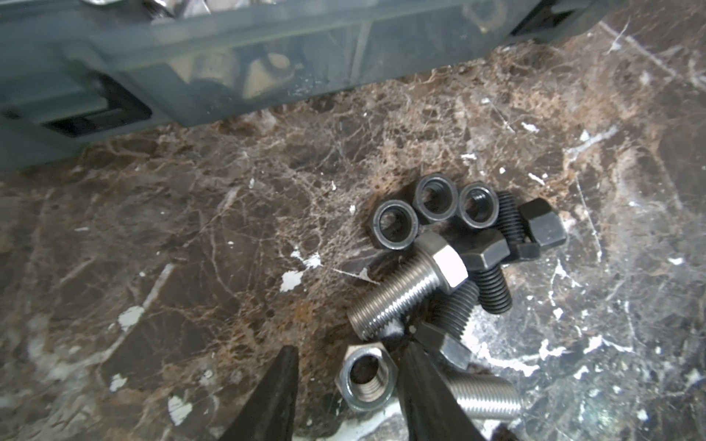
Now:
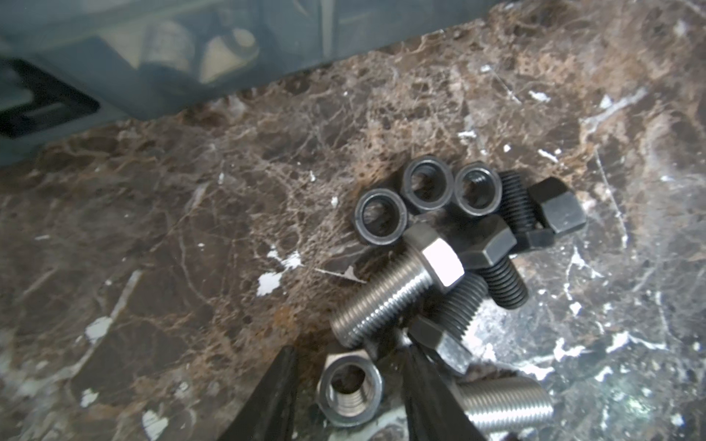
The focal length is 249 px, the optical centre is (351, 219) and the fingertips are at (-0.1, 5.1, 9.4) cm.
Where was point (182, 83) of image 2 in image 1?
[224, 97]
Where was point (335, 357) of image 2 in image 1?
[354, 347]
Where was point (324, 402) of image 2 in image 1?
[344, 388]
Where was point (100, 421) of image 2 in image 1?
[128, 405]
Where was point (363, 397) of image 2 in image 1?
[380, 383]
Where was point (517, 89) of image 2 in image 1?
[511, 120]
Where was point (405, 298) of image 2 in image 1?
[416, 296]
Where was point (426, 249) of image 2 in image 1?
[436, 254]
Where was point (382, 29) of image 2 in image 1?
[400, 61]
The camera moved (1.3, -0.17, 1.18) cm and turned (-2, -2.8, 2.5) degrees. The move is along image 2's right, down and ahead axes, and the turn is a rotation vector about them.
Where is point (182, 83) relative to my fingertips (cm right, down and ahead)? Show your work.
In image 1: (224, 97)
Lens distortion: small
Corrected for the turn = (224, 97) rotated by (2, 2.8, -2.5) degrees = (232, 95)
Disparity in x = 232 - 182 = 50 px
Pixels from centre = 232 - 351 = -119 px
Depth = (focal length * move right - pixels from centre * move ahead) / disparity = (249 * 1.3 - (-119) * 1.18) / 50 = (323.7 - (-140.42)) / 50 = 464.12 / 50 = 9.3 cm
Right of the camera ≈ -6.3 cm
Down from the camera ≈ -4.8 cm
Offset = (right, down, depth) - fingertips = (-6.3, -4.8, 9.3) - (-0.1, 5.1, 9.4) = (-6.2, -9.9, -0.1) cm
Is that point where the fingertips would close? no
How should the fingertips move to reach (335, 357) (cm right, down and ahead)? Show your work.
In image 1: (354, 347)
Lens distortion: small
Corrected for the turn = (354, 347) rotated by (2, 2.8, -2.5) degrees = (371, 336)
Disparity in x = 371 - 335 = 36 px
Pixels from centre = 371 - 351 = 20 px
Depth = (focal length * move right - pixels from centre * move ahead) / disparity = (249 * 1.3 - 20 * 1.18) / 36 = (323.7 - 23.6) / 36 = 300.1 / 36 = 8.3 cm
Right of the camera ≈ -0.5 cm
Down from the camera ≈ 4.3 cm
Offset = (right, down, depth) - fingertips = (-0.5, 4.3, 8.3) - (-0.1, 5.1, 9.4) = (-0.4, -0.8, -1.1) cm
Is that point where the fingertips would close? maybe
